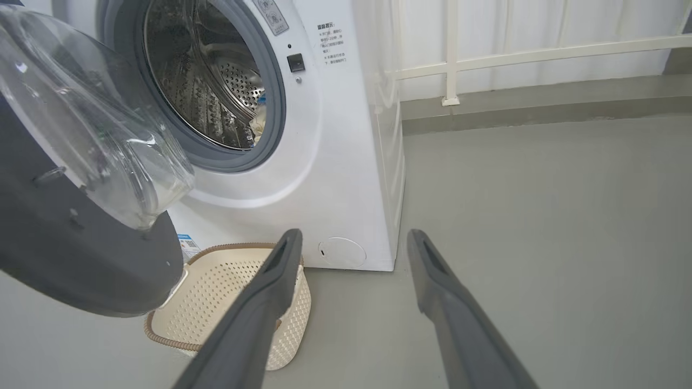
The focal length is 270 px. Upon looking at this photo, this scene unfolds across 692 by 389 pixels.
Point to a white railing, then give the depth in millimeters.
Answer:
(448, 60), 1031 millimeters

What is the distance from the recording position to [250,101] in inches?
29.12

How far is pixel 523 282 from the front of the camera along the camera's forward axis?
51.8 cm

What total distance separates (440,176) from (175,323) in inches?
31.79

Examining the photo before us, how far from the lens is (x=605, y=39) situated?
35.89 inches

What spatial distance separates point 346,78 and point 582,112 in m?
1.13

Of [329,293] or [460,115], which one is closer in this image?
[329,293]

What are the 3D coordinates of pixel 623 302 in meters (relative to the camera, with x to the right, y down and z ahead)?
(0.491, 0.193, 0.444)

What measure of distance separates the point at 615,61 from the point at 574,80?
0.471ft

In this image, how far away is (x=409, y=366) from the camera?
0.44 metres

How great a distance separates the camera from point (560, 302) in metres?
0.47

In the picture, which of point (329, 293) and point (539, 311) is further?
point (329, 293)

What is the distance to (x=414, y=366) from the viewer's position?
1.435 ft

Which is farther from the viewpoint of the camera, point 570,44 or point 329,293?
point 570,44

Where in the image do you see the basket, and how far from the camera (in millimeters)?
[215, 297], 614 millimeters

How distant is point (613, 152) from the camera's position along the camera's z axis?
2.612 feet

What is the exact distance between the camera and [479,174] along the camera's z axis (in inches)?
33.39

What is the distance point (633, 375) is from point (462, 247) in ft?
1.09

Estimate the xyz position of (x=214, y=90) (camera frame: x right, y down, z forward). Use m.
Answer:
(-0.351, -0.278, 0.708)
